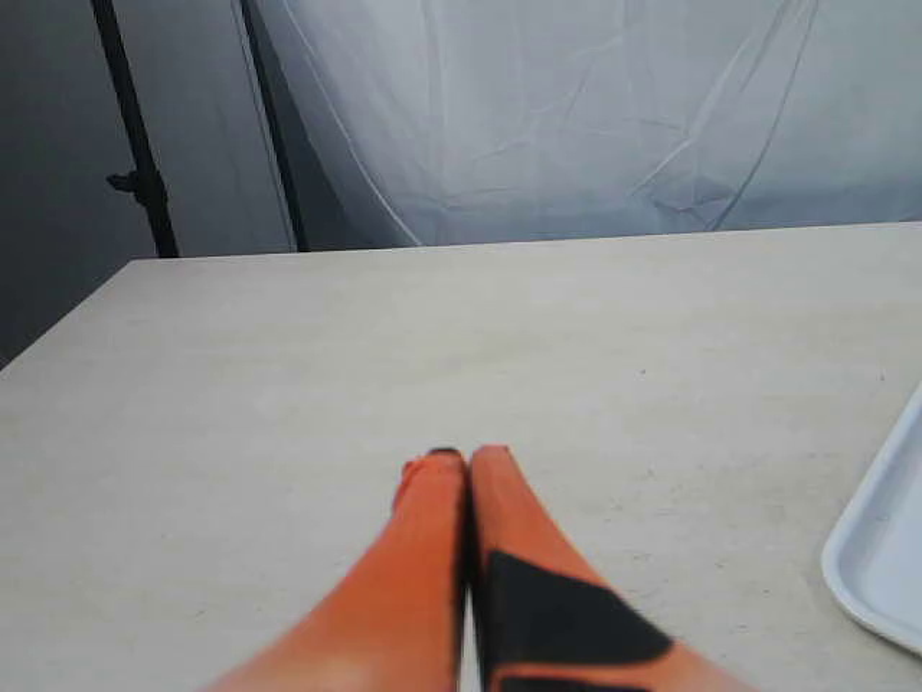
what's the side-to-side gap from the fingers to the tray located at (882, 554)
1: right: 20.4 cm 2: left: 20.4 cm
1
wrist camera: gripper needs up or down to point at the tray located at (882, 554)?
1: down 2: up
1
